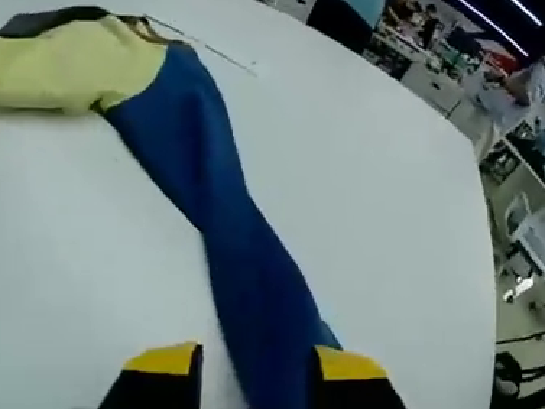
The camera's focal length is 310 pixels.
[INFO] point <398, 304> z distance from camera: 23.4 cm
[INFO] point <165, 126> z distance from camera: 26.1 cm
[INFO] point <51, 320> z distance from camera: 12.3 cm
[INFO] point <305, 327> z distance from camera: 17.5 cm
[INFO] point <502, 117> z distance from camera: 140.5 cm
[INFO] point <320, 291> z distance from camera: 21.2 cm
